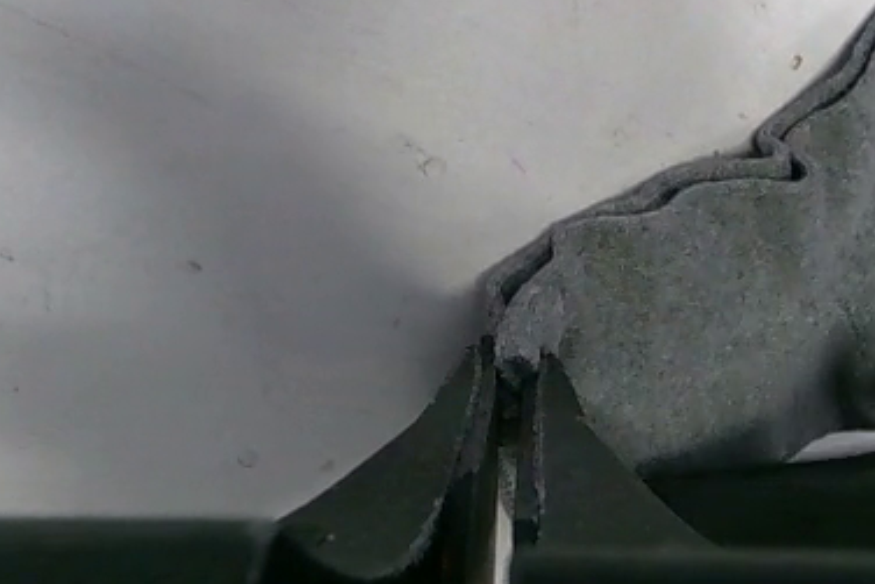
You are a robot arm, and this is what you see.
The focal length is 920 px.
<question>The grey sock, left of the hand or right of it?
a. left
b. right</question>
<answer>b</answer>
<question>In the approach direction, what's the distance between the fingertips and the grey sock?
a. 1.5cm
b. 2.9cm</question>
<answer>b</answer>
